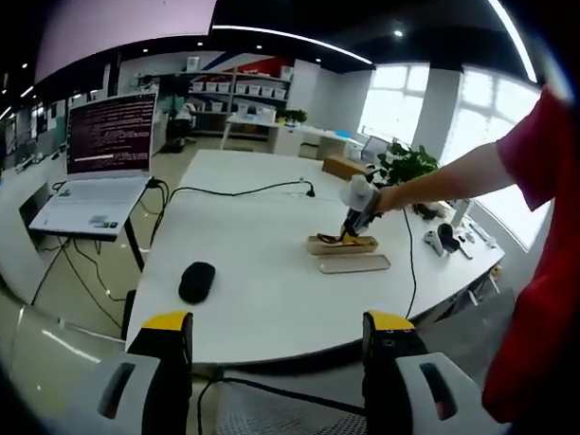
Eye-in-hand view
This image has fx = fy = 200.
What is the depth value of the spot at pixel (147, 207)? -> That's 77.5 in.
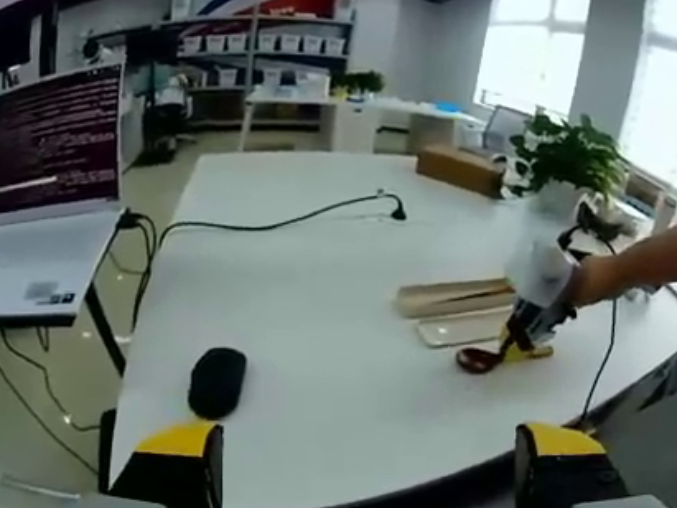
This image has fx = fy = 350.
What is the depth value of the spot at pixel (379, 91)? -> That's 138.8 in.
